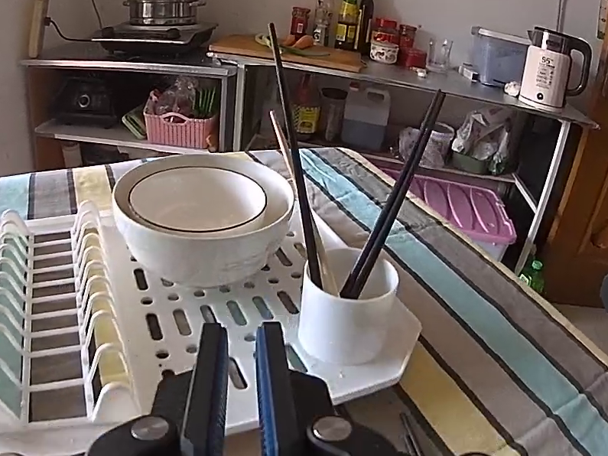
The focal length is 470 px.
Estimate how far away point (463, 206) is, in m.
1.452
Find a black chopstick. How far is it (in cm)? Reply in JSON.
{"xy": [364, 265], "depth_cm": 34.3}
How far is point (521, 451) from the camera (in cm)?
26.2
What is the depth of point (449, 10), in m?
1.474
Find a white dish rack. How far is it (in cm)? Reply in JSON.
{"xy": [45, 337], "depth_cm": 33.1}
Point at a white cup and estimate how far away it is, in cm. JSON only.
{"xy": [338, 330], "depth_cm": 31.2}
